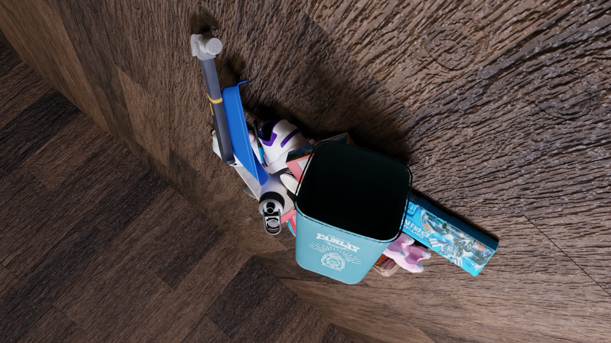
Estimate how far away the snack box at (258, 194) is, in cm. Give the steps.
Opposite edges: (233, 166), (294, 214)
Actual size across the view ≈ 22.6 cm
Size in the image = √((294 − 233)² + (214 − 166)²) = 78 px
Focal length ≈ 440 px
Depth = focal length × actual size / size in the image = 440 × 22.6 / 78 = 127.5 cm
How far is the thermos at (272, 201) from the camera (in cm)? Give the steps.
Opposite edges: (277, 174), (267, 233)
Actual size across the view ≈ 15.4 cm
Size in the image = √((277 − 267)² + (233 − 174)²) = 60 px
Depth = focal length × actual size / size in the image = 440 × 15.4 / 60 = 112.9 cm
